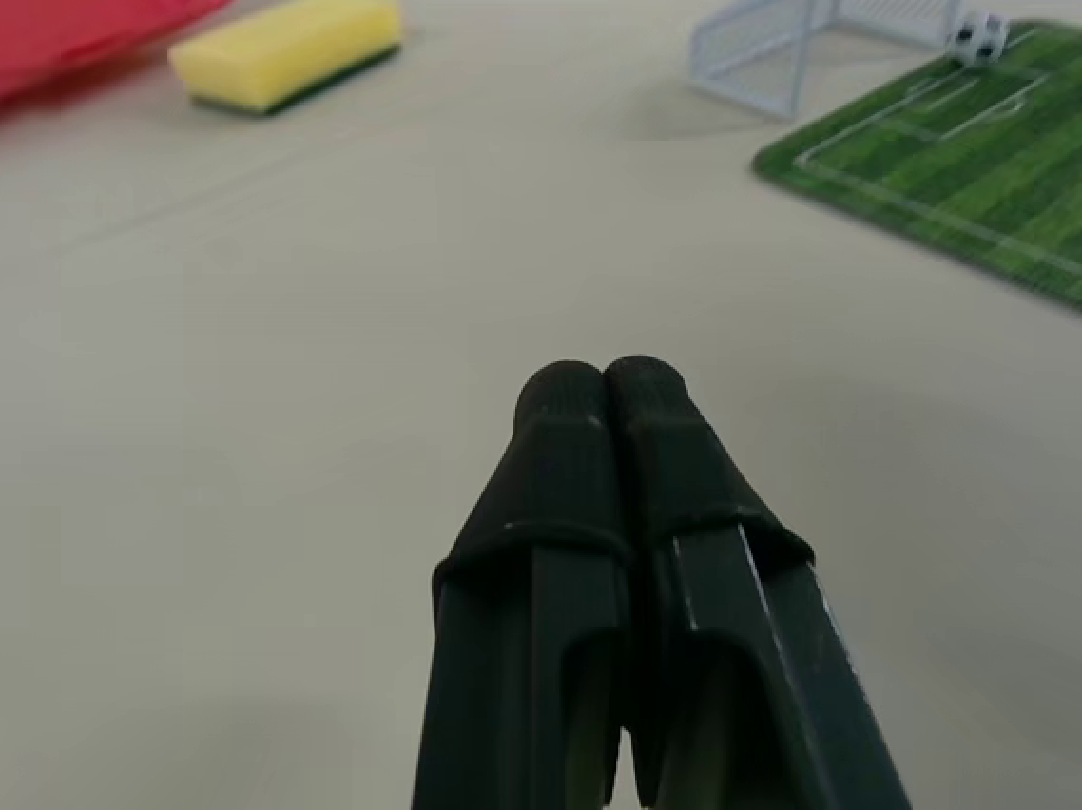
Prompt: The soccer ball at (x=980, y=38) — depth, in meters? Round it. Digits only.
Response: 0.31

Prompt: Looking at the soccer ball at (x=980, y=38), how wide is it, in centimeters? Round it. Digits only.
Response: 2

